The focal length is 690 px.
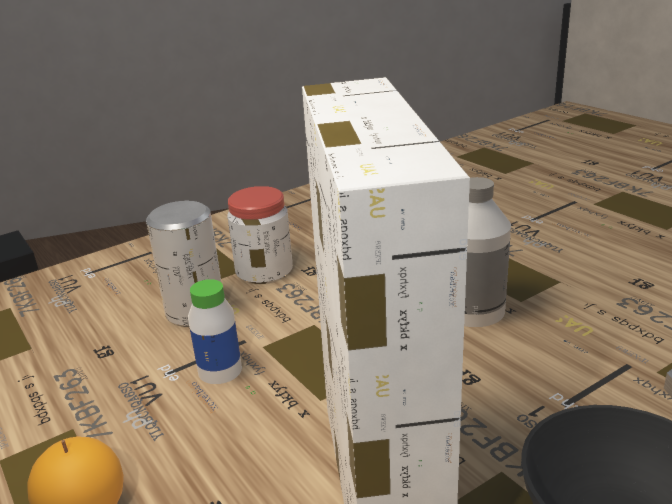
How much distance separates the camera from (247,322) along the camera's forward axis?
0.729 m

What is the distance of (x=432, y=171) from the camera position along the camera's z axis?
31.2 cm

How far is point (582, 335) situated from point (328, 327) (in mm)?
325

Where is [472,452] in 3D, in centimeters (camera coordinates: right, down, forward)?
(10.7, 15.8, 54.9)

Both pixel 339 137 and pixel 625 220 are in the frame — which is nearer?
pixel 339 137

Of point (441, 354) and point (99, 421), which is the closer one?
point (441, 354)

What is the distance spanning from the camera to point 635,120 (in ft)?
4.044

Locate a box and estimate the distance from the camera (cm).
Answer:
(388, 291), 32.7 cm

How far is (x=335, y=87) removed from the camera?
0.454 m

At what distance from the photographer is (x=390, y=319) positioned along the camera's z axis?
0.335m

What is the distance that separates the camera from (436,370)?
35.3 centimetres

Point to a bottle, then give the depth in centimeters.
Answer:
(213, 333), 61.2 centimeters

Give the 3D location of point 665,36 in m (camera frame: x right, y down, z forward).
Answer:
(0.542, -0.355, 1.164)

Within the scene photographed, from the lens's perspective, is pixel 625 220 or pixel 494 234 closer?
pixel 494 234

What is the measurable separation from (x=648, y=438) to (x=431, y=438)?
22.3 cm

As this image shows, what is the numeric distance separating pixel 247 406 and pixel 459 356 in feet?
1.005

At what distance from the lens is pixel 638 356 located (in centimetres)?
64.7

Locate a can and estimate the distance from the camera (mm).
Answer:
[182,254], 681 mm

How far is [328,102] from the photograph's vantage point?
423 millimetres

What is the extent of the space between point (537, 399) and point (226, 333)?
0.278 meters
